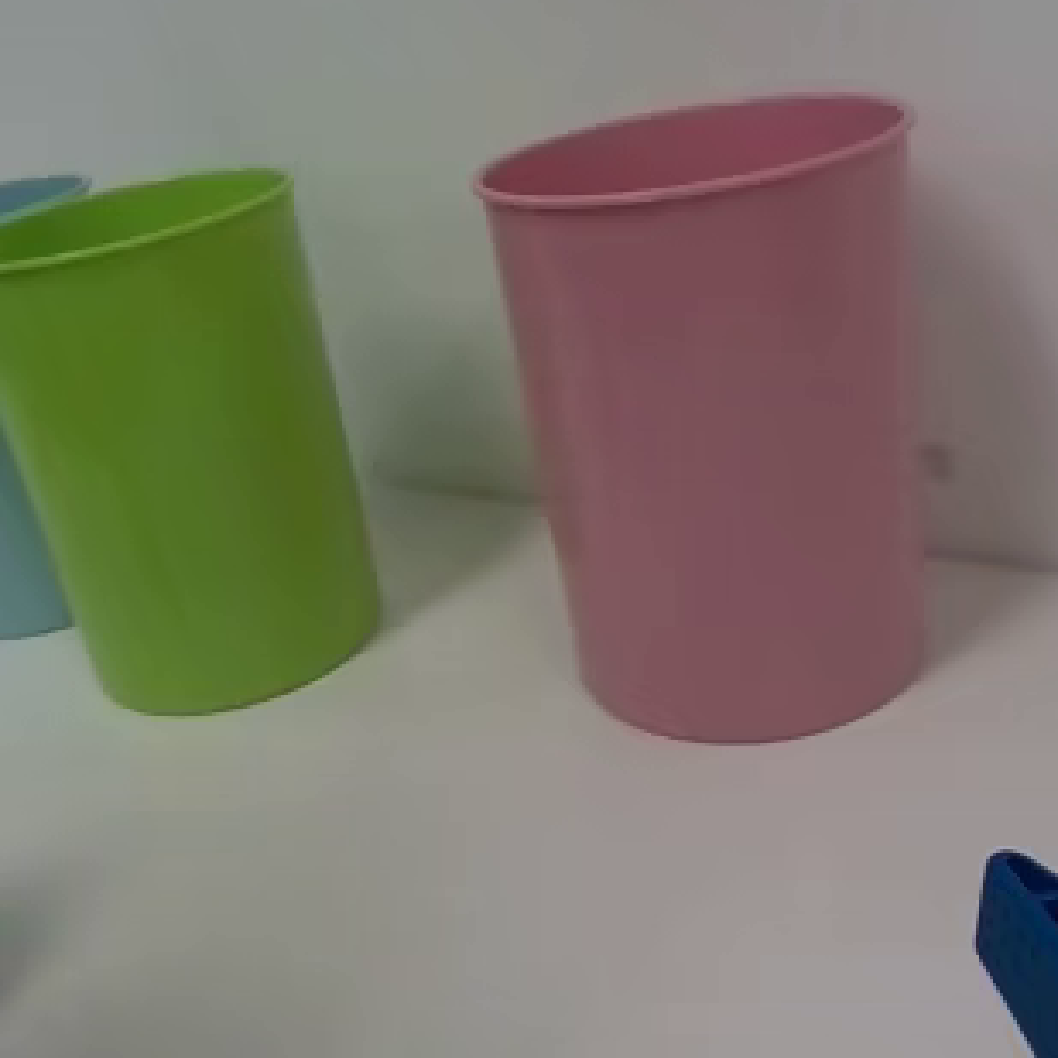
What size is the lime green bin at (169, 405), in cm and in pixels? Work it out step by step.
Physical span ≈ 26.4 cm
Edge pixels: (107, 194), (219, 706)
Span in pixels = √((219 - 107)² + (706 - 194)²) = 524 px
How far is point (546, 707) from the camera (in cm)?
58.6
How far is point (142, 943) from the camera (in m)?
0.49
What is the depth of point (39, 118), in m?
0.89
